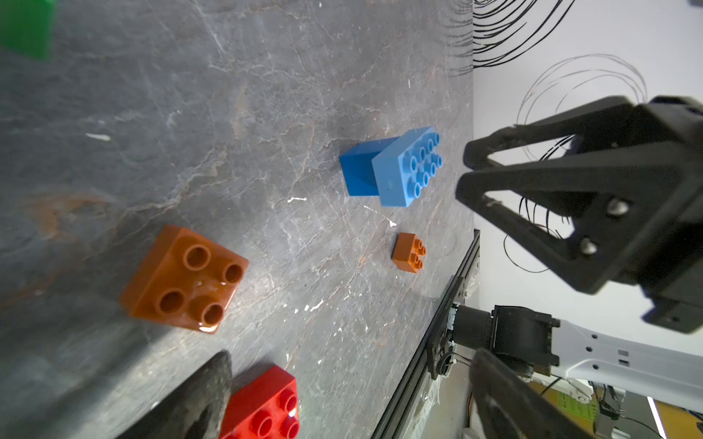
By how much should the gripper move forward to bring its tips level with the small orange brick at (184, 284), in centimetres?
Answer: The small orange brick at (184, 284): 1.0 cm.
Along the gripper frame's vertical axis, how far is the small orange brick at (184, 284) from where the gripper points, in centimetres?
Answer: It's 2.7 cm up.
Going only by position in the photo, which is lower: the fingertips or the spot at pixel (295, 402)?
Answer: In the photo, the spot at pixel (295, 402) appears lower than the fingertips.
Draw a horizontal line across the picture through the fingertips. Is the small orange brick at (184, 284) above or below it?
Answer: The small orange brick at (184, 284) appears above the fingertips in the picture.
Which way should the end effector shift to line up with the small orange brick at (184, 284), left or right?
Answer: For the small orange brick at (184, 284), it's left.
